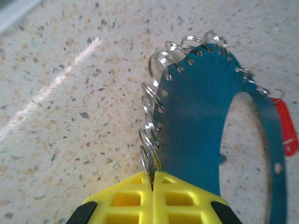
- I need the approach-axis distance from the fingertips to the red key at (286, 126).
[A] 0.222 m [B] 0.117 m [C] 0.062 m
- [C]
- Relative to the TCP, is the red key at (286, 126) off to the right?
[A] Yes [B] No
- [A]
